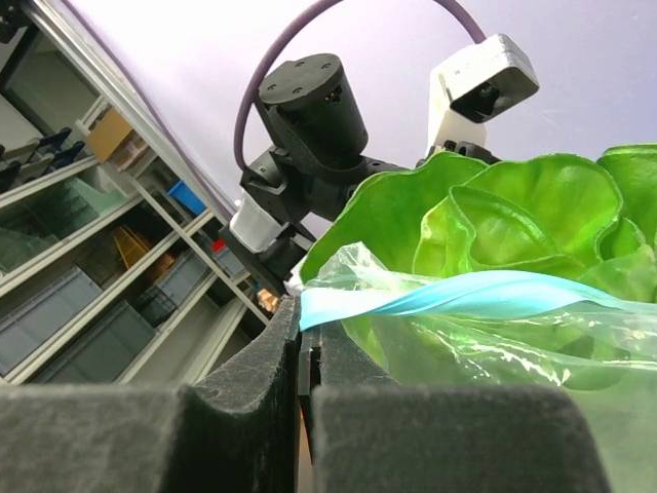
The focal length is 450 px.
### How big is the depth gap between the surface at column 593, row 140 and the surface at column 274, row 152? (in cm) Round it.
28 cm

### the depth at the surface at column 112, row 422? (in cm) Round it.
3 cm

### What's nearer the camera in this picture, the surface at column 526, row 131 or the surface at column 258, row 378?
the surface at column 258, row 378

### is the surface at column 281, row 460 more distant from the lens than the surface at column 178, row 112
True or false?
false

